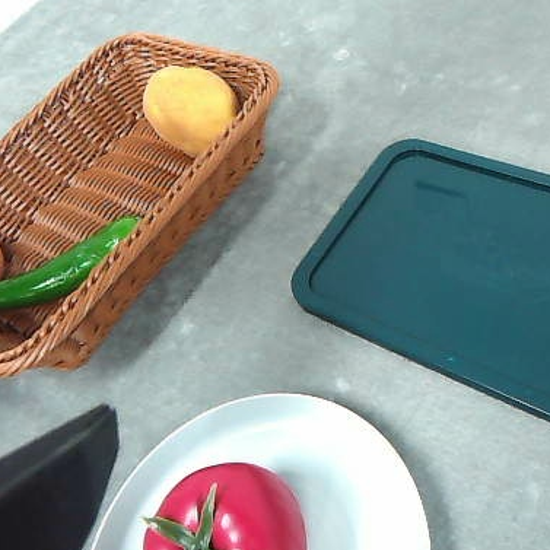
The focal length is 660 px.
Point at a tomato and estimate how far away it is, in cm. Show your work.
Position in the image: (225, 549)
Endpoints: (145, 540), (305, 540)
Apparent span = 305 - 145 = 160 px
True span ≈ 7.5 cm
Distance from the camera = focal length · true span / apparent span = 660 · 7.5 / 160 = 30.9 cm
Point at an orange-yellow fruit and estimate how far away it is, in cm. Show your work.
Position in the image: (190, 104)
Endpoints: (159, 133), (214, 74)
Apparent span = √((214 - 159)² + (133 - 74)²) = 81 px
True span ≈ 6.1 cm
Distance from the camera = focal length · true span / apparent span = 660 · 6.1 / 81 = 49.7 cm
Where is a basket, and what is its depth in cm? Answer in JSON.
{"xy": [82, 162], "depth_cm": 56.2}
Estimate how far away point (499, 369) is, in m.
0.381
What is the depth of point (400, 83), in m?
0.551
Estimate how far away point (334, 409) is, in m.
0.375
